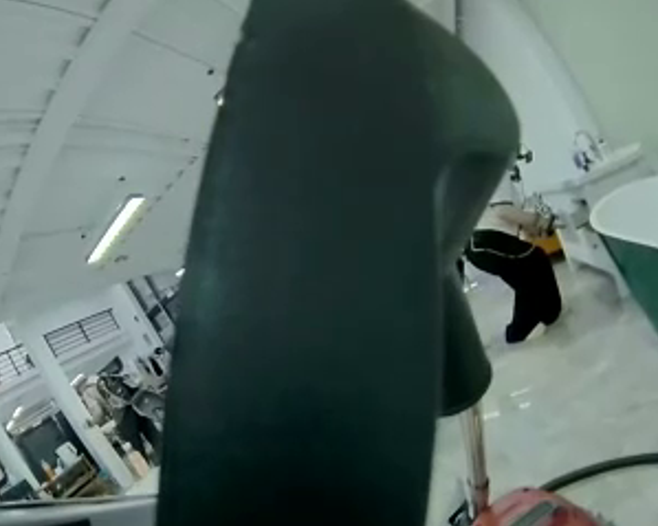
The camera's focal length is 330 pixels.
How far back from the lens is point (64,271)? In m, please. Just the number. 3.52
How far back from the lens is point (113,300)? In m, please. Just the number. 4.62
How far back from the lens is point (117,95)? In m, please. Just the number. 2.12
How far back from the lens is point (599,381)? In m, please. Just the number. 1.21
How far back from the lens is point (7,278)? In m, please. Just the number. 2.75
